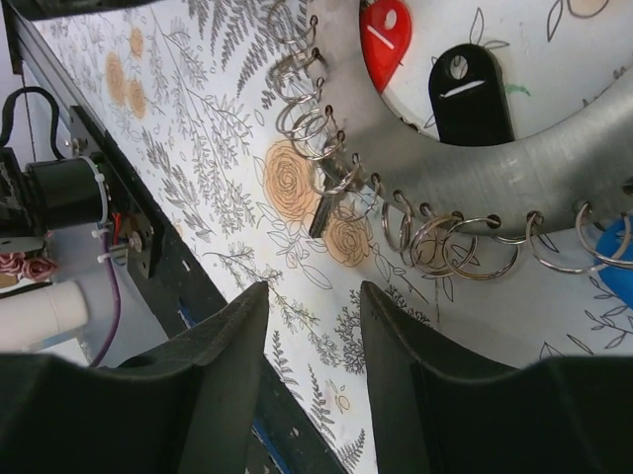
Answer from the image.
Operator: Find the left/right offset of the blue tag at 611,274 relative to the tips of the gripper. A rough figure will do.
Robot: Best guess: 8 cm right.
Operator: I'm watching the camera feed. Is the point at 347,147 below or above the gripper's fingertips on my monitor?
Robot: In the shot, the point at 347,147 is above the gripper's fingertips.
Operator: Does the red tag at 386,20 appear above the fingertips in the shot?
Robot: Yes.
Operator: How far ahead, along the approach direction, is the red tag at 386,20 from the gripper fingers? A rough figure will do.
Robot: I'd say 6 cm.
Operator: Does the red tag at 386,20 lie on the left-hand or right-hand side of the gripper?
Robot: For the red tag at 386,20, it's right.
